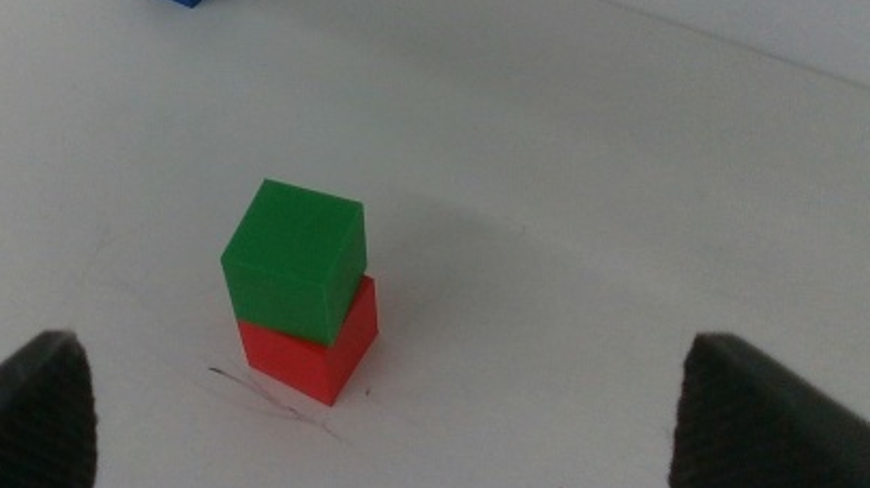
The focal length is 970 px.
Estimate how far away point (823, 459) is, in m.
0.087
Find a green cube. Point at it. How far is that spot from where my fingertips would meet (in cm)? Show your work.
Where the fingertips would meet: at (381, 404), depth ≈ 11.9 cm
Green cube: at (296, 249), depth ≈ 41.9 cm
Forward = object depth - fingertip depth = 41.9 - 11.9 = 30.0 cm
Right of the fingertips ≈ -1.8 cm
Down from the fingertips ≈ 1.4 cm
Total distance = √(forward² + right² + down²) = √(30.0² + (-1.8)² + 1.4²) = 30.1 cm
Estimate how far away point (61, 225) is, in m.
0.579
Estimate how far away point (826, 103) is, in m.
0.594
